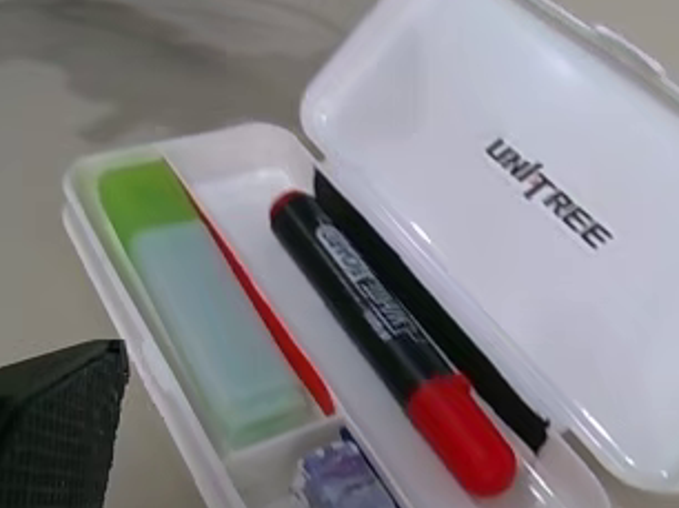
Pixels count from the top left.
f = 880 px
What's the range from the camera to the spot at pixel (x=167, y=9) in millimeters?
426

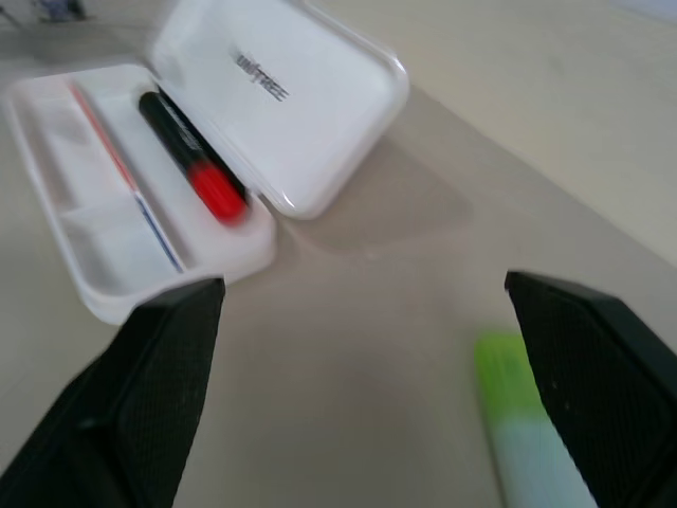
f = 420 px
What's the range from the camera to the spot at pixel (x=107, y=124) in millimeters?
274

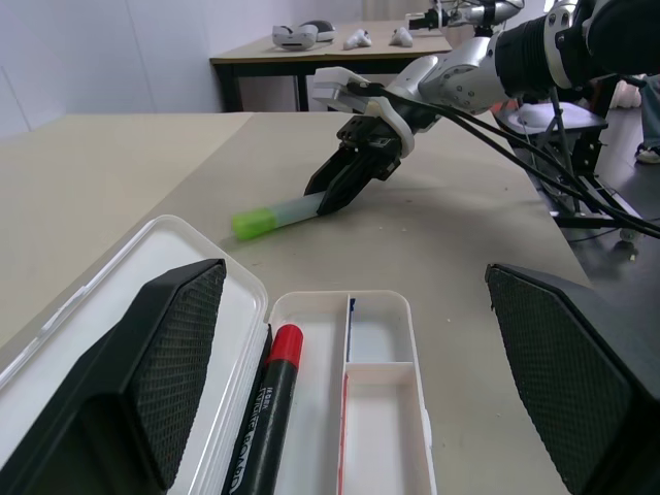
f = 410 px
What's the range from the camera to the spot at pixel (x=71, y=235) in millimeters?
389

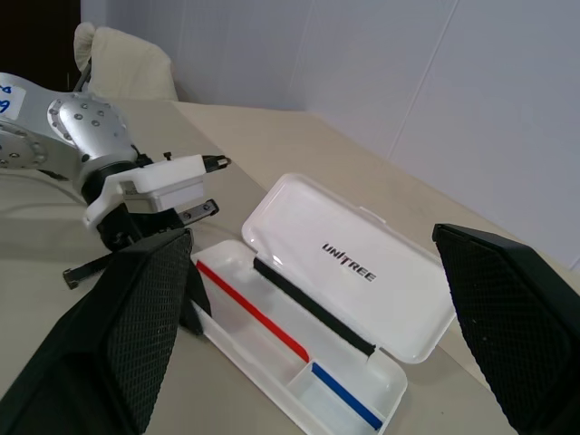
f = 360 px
What's the range from the camera to the spot at pixel (x=508, y=305) in millimeters?
70

